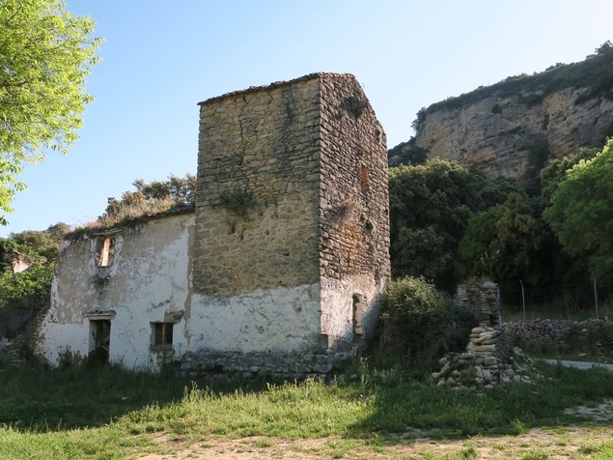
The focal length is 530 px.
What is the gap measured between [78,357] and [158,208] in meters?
4.77

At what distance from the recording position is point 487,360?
33.9ft

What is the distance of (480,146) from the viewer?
173 feet

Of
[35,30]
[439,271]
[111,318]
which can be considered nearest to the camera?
[35,30]

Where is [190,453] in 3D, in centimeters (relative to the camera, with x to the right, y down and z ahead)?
(-149, 287, 685)

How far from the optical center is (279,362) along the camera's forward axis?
37.4 ft

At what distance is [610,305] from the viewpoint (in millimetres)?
23612

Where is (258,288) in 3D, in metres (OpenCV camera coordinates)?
(-1.09, 1.32, 12.05)

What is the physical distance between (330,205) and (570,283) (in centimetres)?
2045

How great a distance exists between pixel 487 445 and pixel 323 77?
351 inches

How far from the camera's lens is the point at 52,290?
53.2 feet

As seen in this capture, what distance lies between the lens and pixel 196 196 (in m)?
13.3

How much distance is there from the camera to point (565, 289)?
88.0ft

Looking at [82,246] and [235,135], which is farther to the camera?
[82,246]

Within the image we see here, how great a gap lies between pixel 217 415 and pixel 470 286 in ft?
33.4

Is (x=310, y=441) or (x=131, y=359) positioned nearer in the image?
(x=310, y=441)

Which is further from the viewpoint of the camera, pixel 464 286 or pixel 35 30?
pixel 464 286

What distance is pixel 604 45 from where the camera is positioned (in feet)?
190

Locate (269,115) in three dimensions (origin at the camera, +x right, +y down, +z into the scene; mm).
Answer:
(-887, -2763, 12843)

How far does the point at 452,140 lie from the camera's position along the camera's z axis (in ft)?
185

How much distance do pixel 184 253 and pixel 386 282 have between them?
17.8 ft

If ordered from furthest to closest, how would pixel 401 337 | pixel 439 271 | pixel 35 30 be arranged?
pixel 439 271 → pixel 401 337 → pixel 35 30

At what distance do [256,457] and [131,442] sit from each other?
83.5 inches
